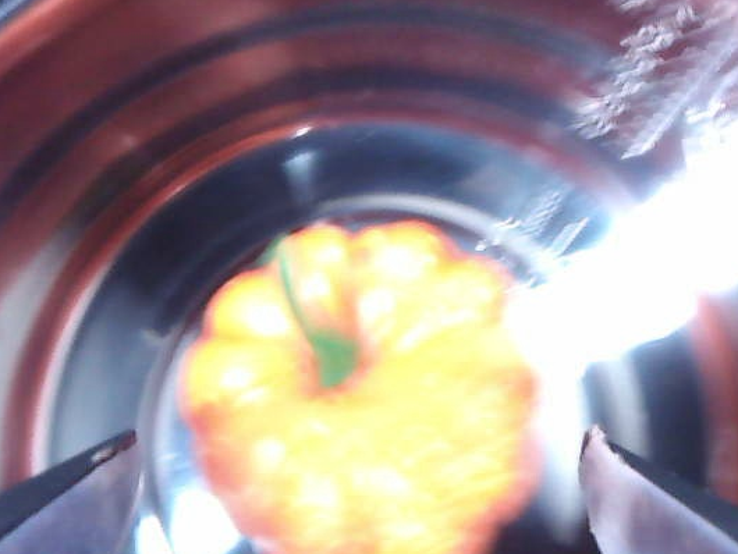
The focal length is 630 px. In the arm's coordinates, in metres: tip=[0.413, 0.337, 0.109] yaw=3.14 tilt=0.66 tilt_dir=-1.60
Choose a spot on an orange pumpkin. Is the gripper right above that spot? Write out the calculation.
Orange pumpkin: pixel (359, 404)
Spot straight below the gripper: (362, 447)
Gap right in the picture: about -0.001 m
Gap up in the picture: about 0.007 m
Picture right, in the arm's axes = (cos(yaw), sin(yaw)) = (cos(3.14), sin(3.14)) = (-1.000, 0.002)
Picture up, in the arm's axes = (-sin(yaw), cos(yaw)) = (-0.002, -1.000)
Move = gap right * picture right + gap up * picture up = -0.001 * (-1.000, 0.002) + 0.007 * (-0.002, -1.000) = (0.001, -0.007) m
New position = tip + move = (0.413, 0.337) + (0.001, -0.007) = (0.414, 0.330) m
Distance to move = sqrt(0.001^2 + (-0.007)^2) = 0.007 m
Lined up (within 0.02 m)? 0.007 < 0.02, so yes
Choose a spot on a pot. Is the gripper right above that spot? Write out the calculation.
Pot: pixel (32, 272)
Spot straight below the gripper: (362, 447)
Gap right in the picture: about -0.086 m
Gap up in the picture: about 0.047 m
Picture right, in the arm's axes = (cos(yaw), sin(yaw)) = (cos(3.14), sin(3.14)) = (-1.000, 0.002)
Picture up, in the arm's axes = (-sin(yaw), cos(yaw)) = (-0.002, -1.000)
Move = gap right * picture right + gap up * picture up = -0.086 * (-1.000, 0.002) + 0.047 * (-0.002, -1.000) = (0.086, -0.047) m
New position = tip + move = (0.413, 0.337) + (0.086, -0.047) = (0.499, 0.290) m
Distance to move = sqrt(0.086^2 + (-0.047)^2) = 0.098 m
Lined up (within 0.02 m)? 0.098 >= 0.02, so no
